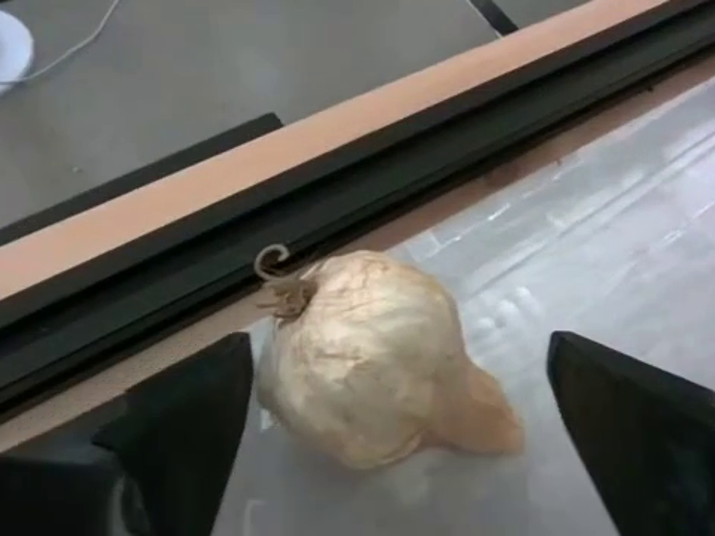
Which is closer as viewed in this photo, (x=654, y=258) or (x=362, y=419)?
(x=362, y=419)

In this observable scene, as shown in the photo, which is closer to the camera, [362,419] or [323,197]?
[362,419]

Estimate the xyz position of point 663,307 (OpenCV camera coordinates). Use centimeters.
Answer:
(9.1, 1.2, 14.2)

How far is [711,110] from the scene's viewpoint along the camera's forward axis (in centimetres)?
17.3

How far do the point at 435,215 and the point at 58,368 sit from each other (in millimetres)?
106

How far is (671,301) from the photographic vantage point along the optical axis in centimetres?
14.3

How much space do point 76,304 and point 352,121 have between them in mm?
86

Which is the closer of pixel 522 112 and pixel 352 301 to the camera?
pixel 352 301

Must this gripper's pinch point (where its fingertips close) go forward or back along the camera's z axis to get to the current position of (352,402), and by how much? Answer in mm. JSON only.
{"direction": "back", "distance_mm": 24}

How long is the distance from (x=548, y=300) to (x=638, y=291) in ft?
0.095

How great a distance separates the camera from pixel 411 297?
0.091m

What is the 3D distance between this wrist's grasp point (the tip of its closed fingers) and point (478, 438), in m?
0.031

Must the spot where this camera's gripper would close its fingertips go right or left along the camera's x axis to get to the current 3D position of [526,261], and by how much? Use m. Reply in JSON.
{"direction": "right", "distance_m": 0.040}

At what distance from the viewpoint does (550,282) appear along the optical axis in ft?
0.464

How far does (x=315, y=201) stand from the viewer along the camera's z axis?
128 mm

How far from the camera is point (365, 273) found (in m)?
0.091

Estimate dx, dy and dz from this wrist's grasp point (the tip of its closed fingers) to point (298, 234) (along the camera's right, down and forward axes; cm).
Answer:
(-2.5, -2.9, 1.5)

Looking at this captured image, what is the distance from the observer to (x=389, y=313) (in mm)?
88

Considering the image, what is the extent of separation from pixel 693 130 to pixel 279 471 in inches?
6.97

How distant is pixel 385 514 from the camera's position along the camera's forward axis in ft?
0.376

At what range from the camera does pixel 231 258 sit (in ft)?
0.397

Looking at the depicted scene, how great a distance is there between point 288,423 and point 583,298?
0.312 ft

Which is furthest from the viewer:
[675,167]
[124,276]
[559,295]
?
[675,167]

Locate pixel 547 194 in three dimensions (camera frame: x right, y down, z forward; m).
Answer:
(0.060, -0.023, 0.152)

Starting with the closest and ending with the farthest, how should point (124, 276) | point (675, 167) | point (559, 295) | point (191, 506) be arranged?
point (191, 506) → point (124, 276) → point (559, 295) → point (675, 167)

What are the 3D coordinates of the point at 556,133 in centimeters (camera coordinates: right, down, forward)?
(6.6, -4.5, 16.0)
